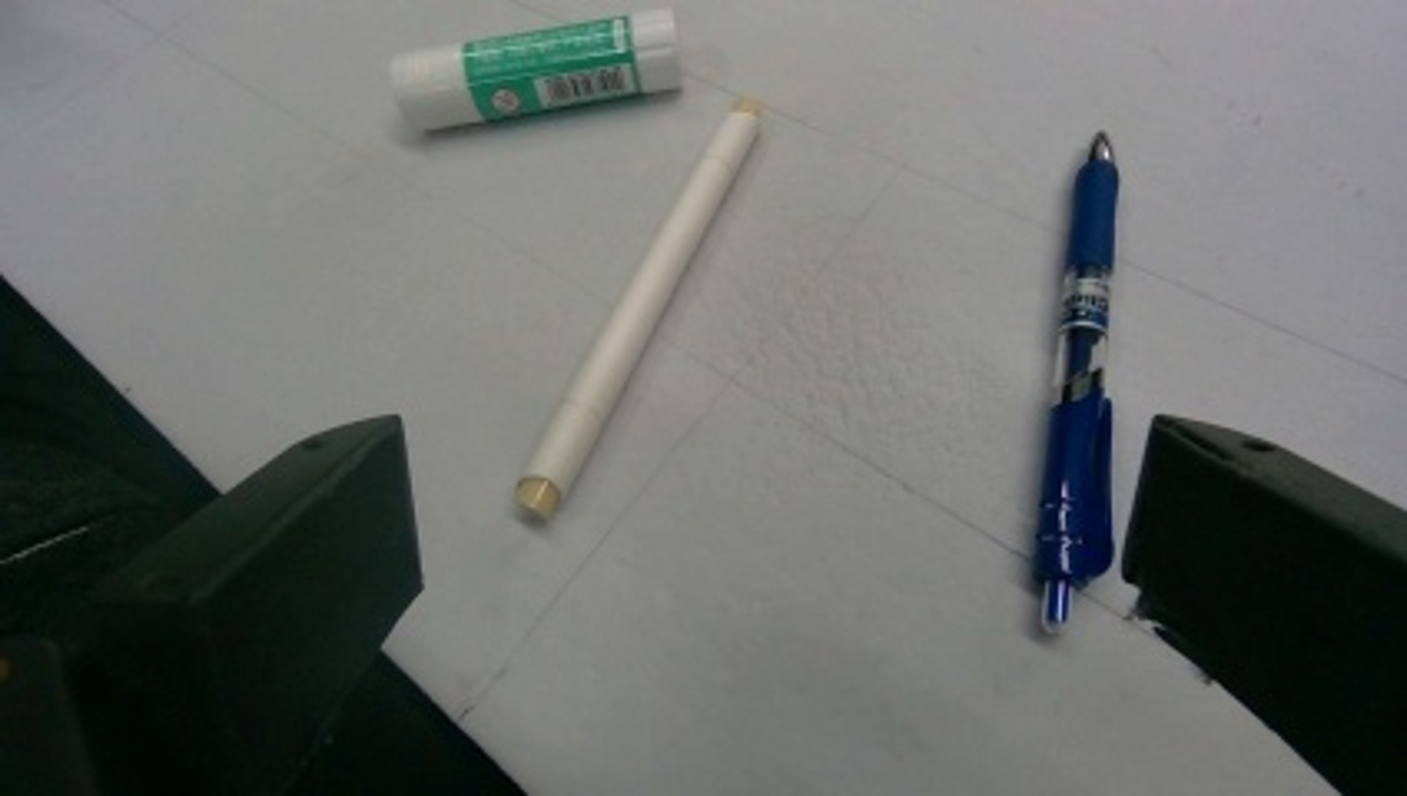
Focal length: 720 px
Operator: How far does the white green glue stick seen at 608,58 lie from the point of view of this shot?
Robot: 0.235 m.
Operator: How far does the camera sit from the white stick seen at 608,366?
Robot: Estimated at 0.194 m.
